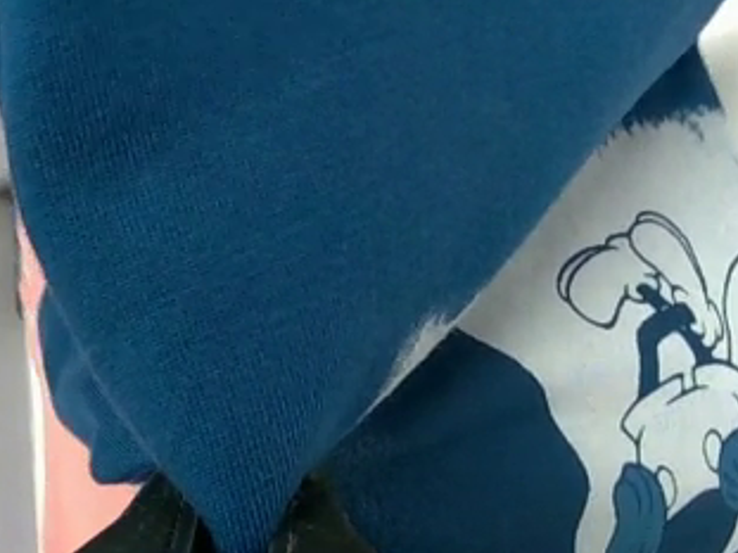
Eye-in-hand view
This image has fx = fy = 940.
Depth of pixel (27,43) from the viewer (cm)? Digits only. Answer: 11.3
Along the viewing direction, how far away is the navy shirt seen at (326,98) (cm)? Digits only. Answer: 12.9
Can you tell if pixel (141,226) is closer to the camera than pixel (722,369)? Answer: yes
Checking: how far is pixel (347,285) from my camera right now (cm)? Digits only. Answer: 12.3
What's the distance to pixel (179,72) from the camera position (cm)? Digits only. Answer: 11.9
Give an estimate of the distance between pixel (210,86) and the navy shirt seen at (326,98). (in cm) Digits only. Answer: 1.6
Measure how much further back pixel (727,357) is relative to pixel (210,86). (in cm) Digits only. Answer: 8.9
